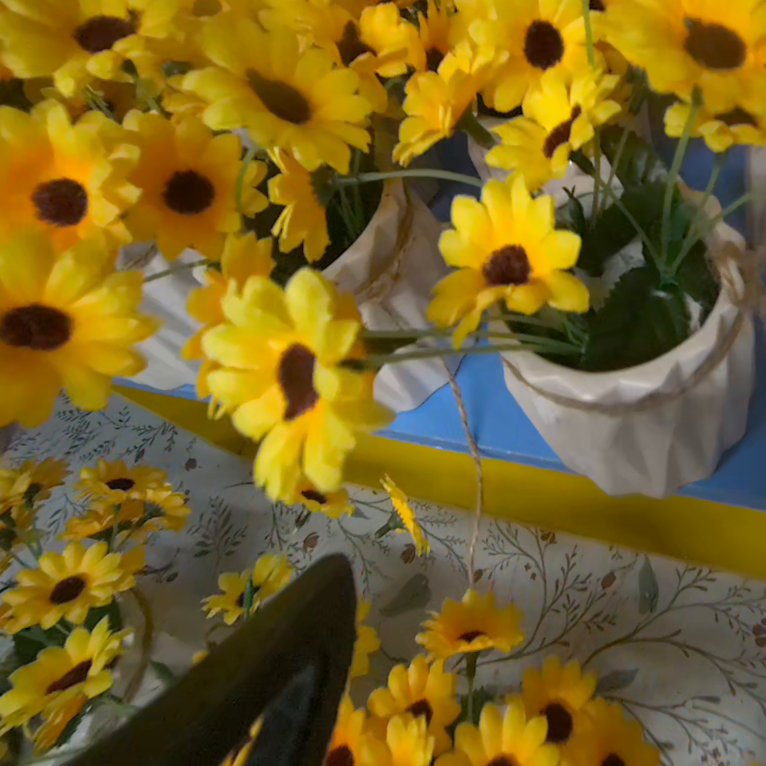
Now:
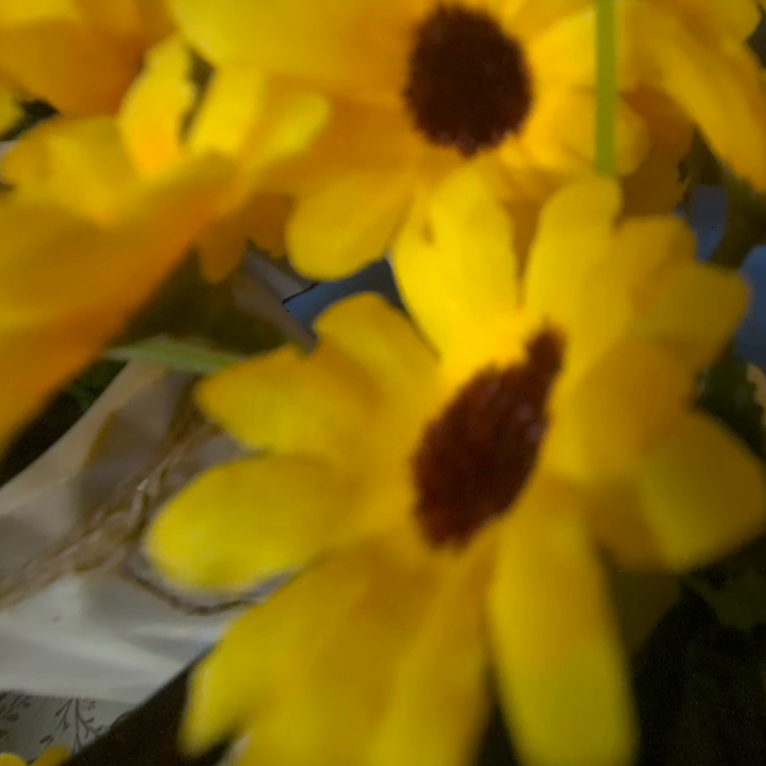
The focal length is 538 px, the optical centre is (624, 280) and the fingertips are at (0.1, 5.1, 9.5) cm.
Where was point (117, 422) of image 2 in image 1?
[379, 231]
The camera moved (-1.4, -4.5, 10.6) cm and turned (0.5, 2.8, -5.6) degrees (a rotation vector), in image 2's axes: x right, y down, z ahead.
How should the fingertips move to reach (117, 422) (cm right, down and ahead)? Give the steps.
Match in image 1: (379, 231)
Lens distortion: small
Without the rotation = (379, 231) rotated by (-0.5, -2.8, 5.6) degrees = (353, 209)
Parallax in x = 353 − 117 = 236 px
Pixels from centre = 353 − 624 = -271 px
Depth = (focal length × move right − pixels from centre × move ahead) / parallax = (538 × (-1.4) − (-271) × 10.6) / 236 = (-753.2 − (-2872.6)) / 236 = 2119.4 / 236 = 9.0 cm
Right of the camera ≈ -8.5 cm
Down from the camera ≈ 2.2 cm
Offset = (right, down, depth) − fingertips = (-8.5, 2.2, 9.0) − (0.1, 5.1, 9.5) = (-8.6, -2.9, -0.5) cm
Between the fingers? no
